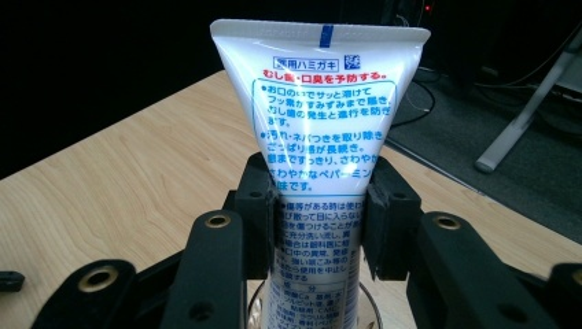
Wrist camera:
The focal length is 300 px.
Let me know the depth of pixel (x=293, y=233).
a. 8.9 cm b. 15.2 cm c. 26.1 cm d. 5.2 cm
a. 8.9 cm
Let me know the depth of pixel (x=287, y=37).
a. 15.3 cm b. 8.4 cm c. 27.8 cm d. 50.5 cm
b. 8.4 cm
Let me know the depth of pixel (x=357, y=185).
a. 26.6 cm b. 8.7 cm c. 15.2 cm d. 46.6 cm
b. 8.7 cm
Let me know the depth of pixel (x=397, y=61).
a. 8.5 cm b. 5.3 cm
a. 8.5 cm
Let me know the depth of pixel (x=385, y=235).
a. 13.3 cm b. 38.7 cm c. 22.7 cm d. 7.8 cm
d. 7.8 cm
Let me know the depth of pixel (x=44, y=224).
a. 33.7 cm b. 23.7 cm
a. 33.7 cm
